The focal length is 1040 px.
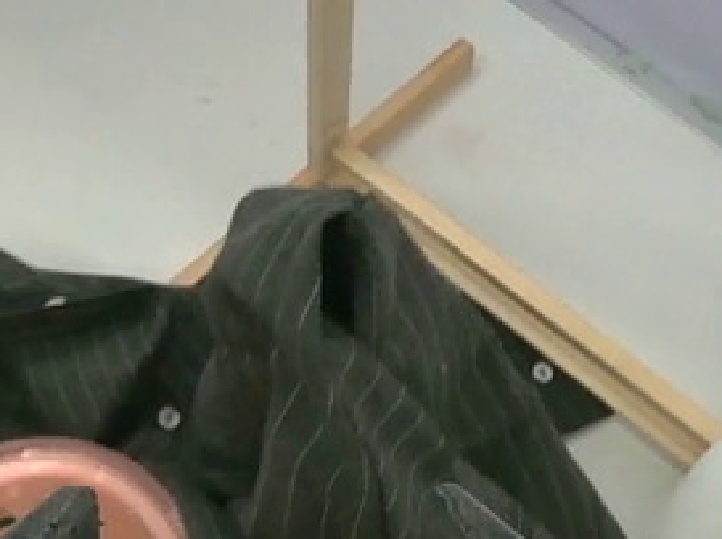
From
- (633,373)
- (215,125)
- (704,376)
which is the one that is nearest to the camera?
(633,373)

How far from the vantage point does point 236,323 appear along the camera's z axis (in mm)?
312

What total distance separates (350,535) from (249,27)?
0.535 metres

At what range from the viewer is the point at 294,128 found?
70.6 cm

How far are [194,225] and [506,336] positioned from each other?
0.676 feet

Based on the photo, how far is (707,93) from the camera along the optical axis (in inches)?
29.19

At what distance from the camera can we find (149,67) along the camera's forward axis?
73.1 cm

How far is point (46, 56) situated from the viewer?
2.410 feet

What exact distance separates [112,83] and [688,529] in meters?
0.468

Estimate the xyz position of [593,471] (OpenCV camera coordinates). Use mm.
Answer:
(128, 113, 580)

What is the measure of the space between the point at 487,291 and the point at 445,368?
272 millimetres

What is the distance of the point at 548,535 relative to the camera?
40.9 cm

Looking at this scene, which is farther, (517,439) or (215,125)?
(215,125)

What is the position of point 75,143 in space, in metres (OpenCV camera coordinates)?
(-0.192, -0.083, 0.694)

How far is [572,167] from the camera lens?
69.7 cm

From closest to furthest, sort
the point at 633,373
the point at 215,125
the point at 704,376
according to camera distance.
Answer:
the point at 633,373 → the point at 704,376 → the point at 215,125

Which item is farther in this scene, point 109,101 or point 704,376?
point 109,101

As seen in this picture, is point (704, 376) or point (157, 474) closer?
point (157, 474)

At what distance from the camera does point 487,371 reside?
38.9cm

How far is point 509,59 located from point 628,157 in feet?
0.360

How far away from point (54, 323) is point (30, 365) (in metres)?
0.024

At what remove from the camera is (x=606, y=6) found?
76.8 cm

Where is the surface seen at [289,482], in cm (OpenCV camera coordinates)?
(-2.0, 6.0, 28.8)
